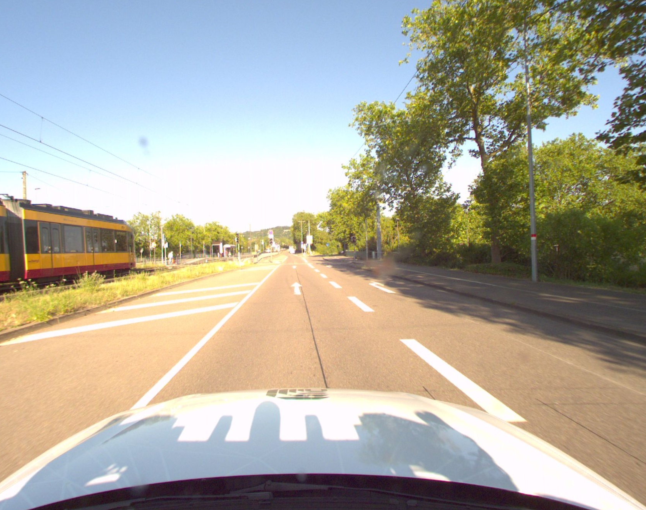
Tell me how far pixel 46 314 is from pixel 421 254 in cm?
2591

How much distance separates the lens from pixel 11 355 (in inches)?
207

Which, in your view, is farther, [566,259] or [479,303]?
[566,259]

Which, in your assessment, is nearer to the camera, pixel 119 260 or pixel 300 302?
pixel 300 302

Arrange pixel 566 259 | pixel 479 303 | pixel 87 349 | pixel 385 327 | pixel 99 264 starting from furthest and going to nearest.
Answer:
pixel 99 264 → pixel 566 259 → pixel 479 303 → pixel 385 327 → pixel 87 349

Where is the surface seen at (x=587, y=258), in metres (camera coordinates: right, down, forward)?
(9.31, 0.12, 14.13)

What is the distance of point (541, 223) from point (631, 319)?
8.65m

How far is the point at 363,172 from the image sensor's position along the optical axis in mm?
26792

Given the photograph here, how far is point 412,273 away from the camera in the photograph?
20324 millimetres

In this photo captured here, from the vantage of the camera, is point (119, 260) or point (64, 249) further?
point (119, 260)

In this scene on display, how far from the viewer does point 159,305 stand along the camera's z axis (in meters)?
10.0

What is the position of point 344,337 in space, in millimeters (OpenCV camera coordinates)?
(343, 1408, 6520)

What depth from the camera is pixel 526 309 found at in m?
9.31

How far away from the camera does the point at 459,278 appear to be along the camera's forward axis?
1649 cm

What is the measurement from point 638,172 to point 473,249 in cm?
1181

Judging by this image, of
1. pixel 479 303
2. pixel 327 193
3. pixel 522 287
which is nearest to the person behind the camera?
pixel 479 303

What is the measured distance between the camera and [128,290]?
472 inches

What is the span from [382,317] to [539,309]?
358 centimetres

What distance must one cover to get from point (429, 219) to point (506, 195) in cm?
936

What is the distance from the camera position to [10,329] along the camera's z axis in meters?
6.24

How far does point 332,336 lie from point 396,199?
85.4ft

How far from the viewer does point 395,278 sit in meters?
19.4

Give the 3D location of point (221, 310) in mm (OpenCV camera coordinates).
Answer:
(-2595, 1401, 9312)
